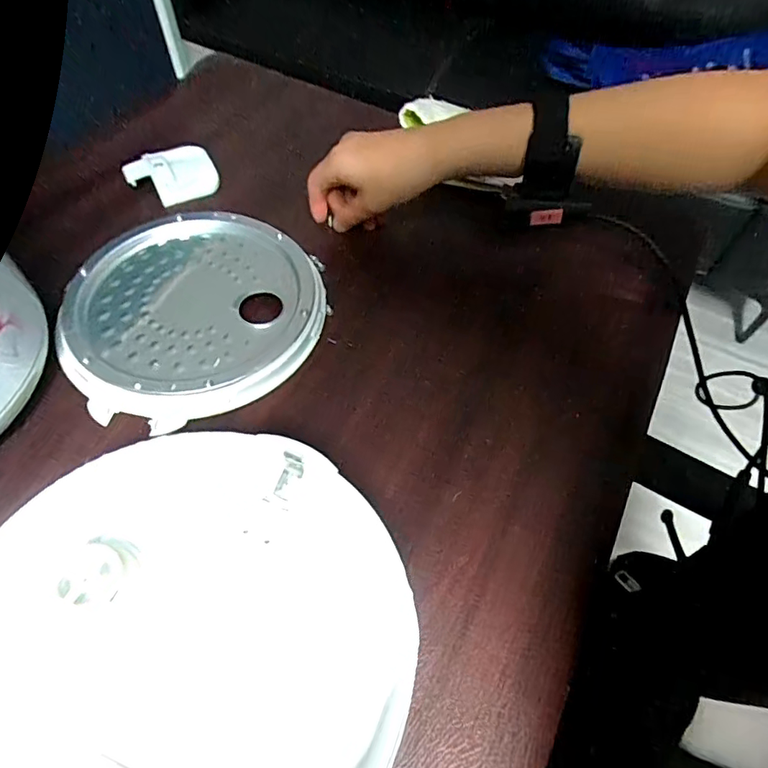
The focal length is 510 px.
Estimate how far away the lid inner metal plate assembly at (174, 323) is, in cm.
39.9
